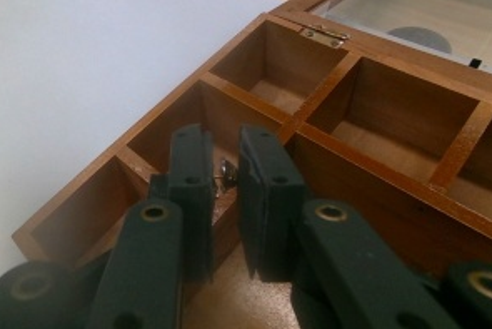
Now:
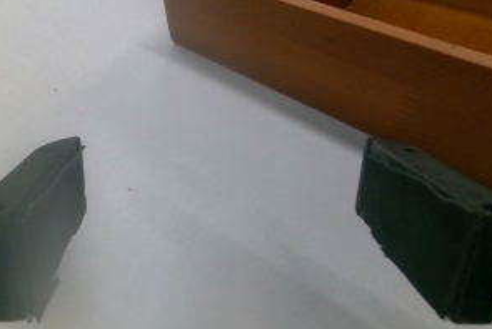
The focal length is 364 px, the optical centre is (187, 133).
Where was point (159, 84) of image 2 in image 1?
out of view
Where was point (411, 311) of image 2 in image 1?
out of view
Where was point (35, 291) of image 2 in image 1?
on the gripper
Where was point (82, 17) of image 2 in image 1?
out of view
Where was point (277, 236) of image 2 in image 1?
out of view
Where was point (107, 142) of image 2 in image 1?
out of view
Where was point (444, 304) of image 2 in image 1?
on the gripper
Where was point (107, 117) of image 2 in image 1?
out of view
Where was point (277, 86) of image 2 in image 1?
out of view
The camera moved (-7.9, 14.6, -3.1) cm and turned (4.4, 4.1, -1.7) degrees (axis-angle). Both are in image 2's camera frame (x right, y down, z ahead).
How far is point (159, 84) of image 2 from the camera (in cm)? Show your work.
Same point in image 1: out of view, so can't triangulate
Depth ≈ 20.2 cm
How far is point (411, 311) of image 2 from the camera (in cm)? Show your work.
Same point in image 1: out of view, so can't triangulate
Depth ≈ 11.6 cm
